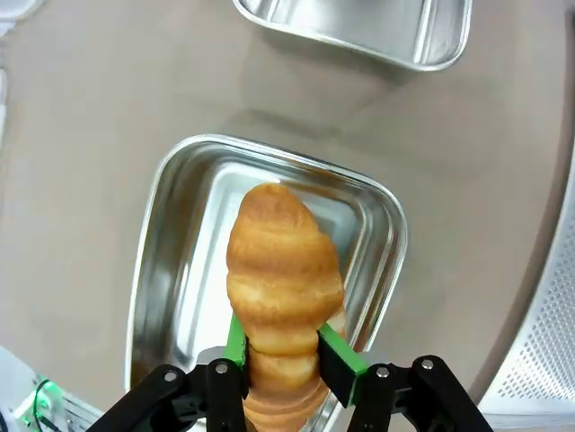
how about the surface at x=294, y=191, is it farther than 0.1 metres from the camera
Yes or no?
Yes
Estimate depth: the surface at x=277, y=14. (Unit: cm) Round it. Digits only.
18
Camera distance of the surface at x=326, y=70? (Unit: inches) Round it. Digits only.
7
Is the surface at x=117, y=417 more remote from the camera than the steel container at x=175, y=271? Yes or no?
No
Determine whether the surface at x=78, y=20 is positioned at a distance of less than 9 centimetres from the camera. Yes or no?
No
